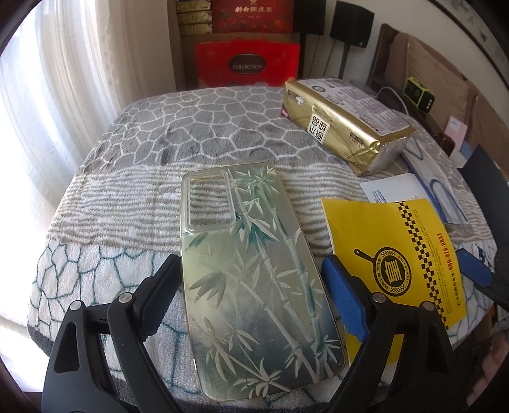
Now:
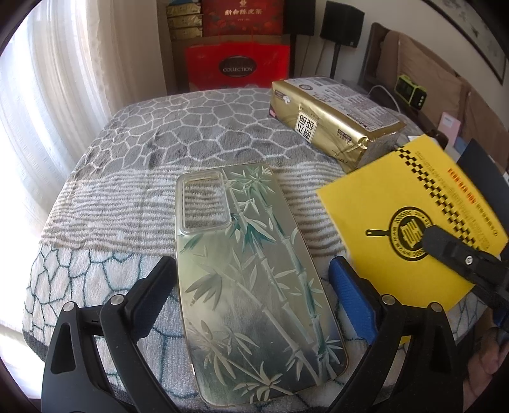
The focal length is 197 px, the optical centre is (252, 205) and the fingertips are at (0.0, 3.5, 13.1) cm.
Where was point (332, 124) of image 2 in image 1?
[344, 127]
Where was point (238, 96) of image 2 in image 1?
[250, 94]
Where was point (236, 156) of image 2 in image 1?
[249, 155]
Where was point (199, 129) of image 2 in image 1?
[212, 127]
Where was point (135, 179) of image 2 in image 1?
[147, 175]
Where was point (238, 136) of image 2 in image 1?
[250, 134]
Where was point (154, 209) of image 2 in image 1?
[167, 206]
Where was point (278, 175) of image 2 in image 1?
[291, 175]
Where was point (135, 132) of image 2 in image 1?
[146, 128]
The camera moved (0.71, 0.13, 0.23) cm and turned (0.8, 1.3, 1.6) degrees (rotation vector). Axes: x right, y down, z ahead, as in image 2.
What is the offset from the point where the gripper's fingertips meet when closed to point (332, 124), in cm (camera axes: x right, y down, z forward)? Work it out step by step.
Same point in image 1: (344, 127)
Lens distortion: too large to triangulate
Depth by eye ≈ 15.3 cm
Right of the camera ≈ 7.0 cm
Down from the camera ≈ -7.1 cm
From the fingertips = (right, down, depth) − fingertips = (7.0, -7.1, 15.3) − (0.0, 3.5, 13.1) = (7.0, -10.6, 2.2) cm
Between the fingers? no
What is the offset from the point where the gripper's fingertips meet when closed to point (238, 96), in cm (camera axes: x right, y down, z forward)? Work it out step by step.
Same point in image 1: (250, 94)
Lens distortion: too large to triangulate
Depth by eye ≈ 26.9 cm
Right of the camera ≈ -2.2 cm
Down from the camera ≈ -16.6 cm
From the fingertips = (right, down, depth) − fingertips = (-2.2, -16.6, 26.9) − (0.0, 3.5, 13.1) = (-2.2, -20.1, 13.8) cm
Between the fingers? no
